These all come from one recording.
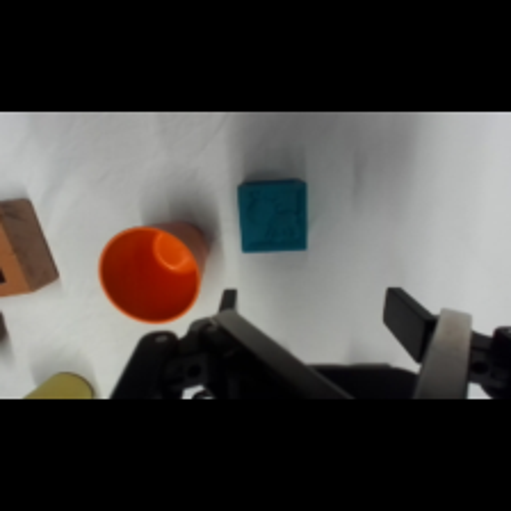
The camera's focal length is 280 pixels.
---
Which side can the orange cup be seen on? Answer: left
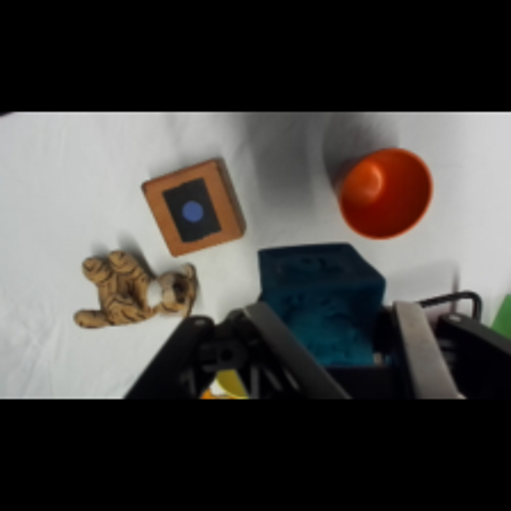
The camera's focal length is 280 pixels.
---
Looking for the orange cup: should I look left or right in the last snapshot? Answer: right
